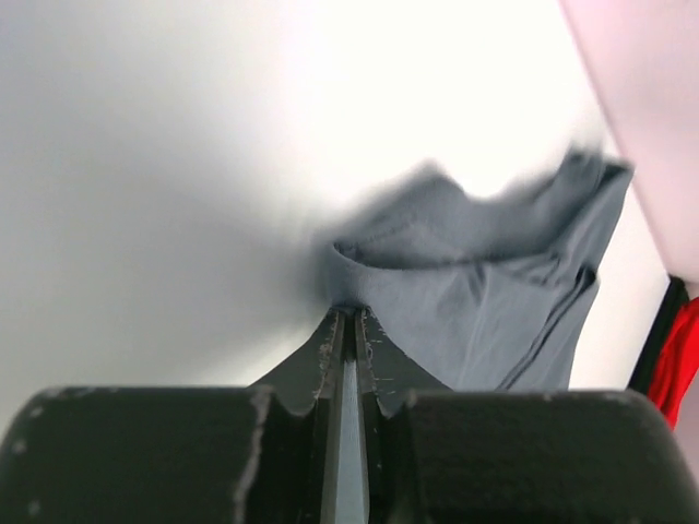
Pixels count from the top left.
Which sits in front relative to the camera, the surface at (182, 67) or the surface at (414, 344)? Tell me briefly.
Going with the surface at (182, 67).
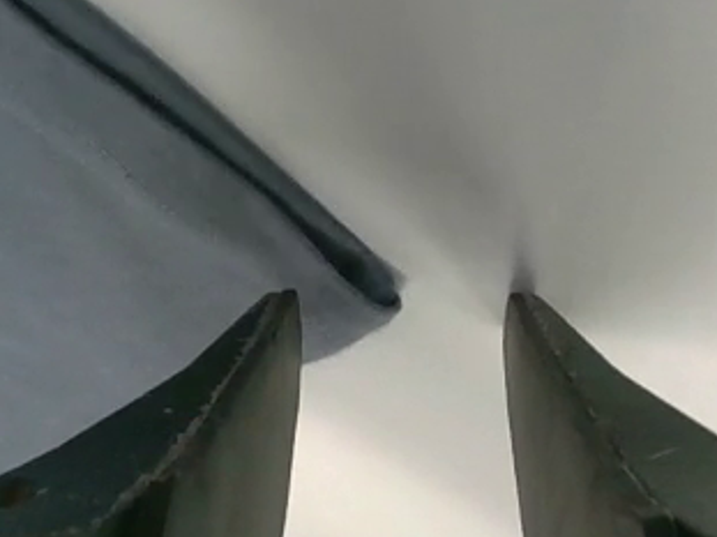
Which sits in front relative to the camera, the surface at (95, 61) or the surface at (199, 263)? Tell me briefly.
Going with the surface at (95, 61).
